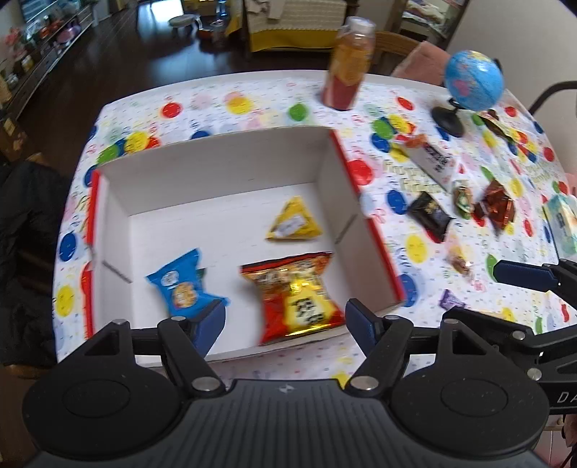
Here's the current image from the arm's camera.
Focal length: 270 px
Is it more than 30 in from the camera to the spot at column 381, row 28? Yes.
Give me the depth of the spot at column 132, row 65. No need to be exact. Approximately 169 cm.
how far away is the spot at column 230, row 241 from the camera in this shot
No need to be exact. Approximately 34 cm.
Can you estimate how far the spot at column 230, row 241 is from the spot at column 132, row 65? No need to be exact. Approximately 238 cm.
